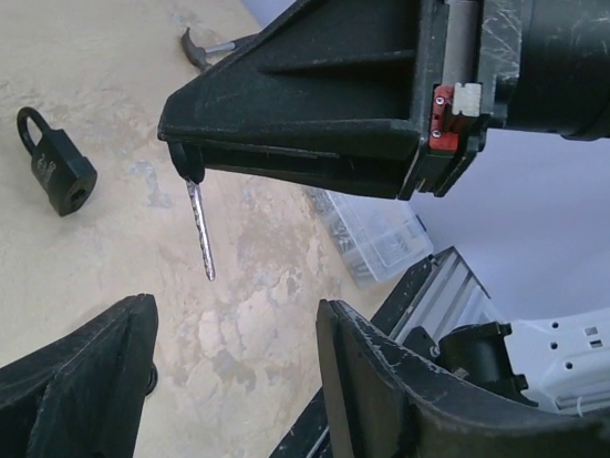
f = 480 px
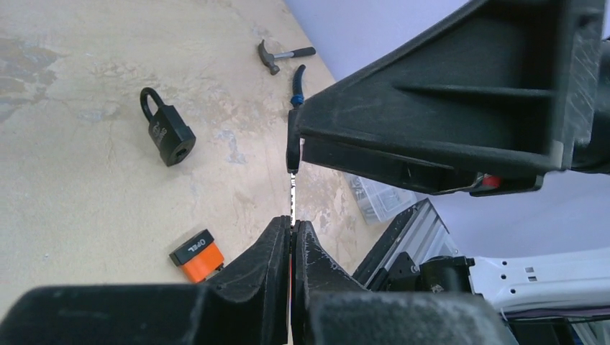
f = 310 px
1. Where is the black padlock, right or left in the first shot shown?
Left.
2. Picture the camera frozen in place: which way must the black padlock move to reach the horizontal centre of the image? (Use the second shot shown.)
Right.
